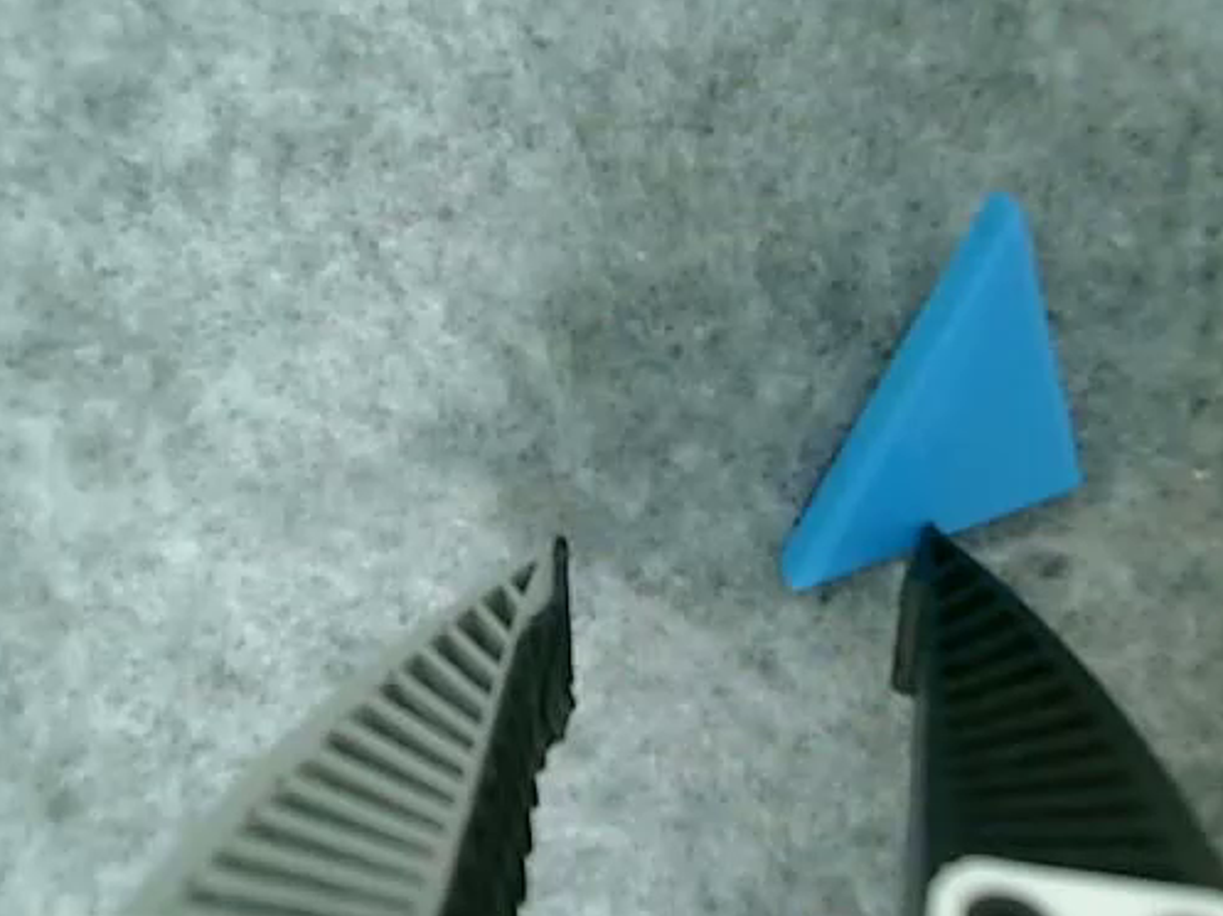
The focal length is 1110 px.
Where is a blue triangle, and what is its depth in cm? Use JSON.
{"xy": [958, 441], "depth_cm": 11.6}
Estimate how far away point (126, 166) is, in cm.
11.5
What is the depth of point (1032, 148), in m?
0.119
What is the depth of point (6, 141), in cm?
11.3
